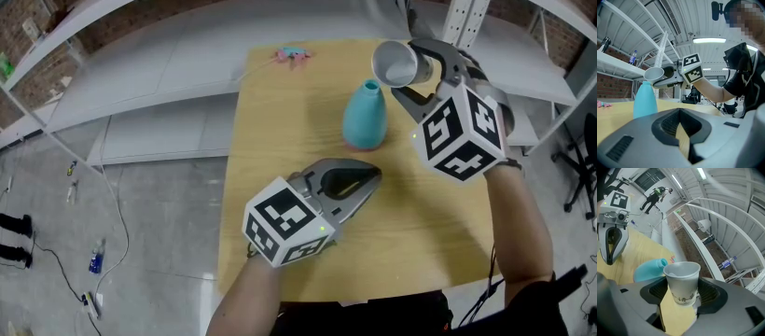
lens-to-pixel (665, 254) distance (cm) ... 38
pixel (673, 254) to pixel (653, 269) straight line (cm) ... 37
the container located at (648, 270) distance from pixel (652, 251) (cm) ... 20
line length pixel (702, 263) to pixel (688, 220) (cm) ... 155
